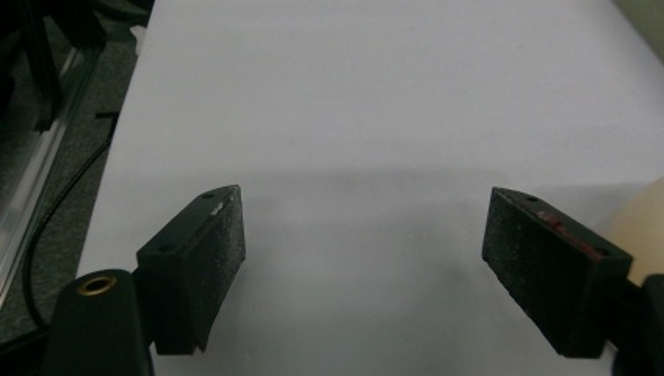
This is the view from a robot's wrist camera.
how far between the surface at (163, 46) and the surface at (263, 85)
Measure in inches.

Around 2.2 in, point to point.

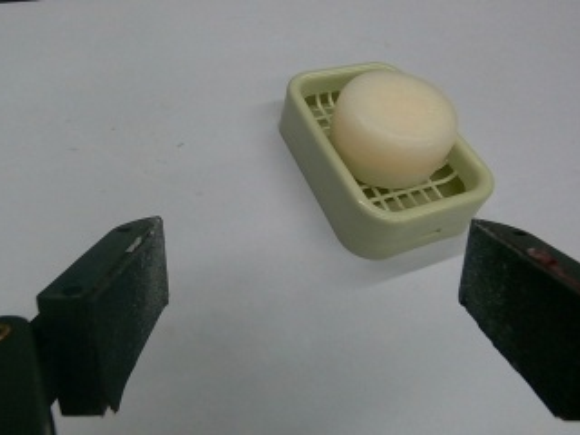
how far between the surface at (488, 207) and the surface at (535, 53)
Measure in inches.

Around 8.5 in, point to point.

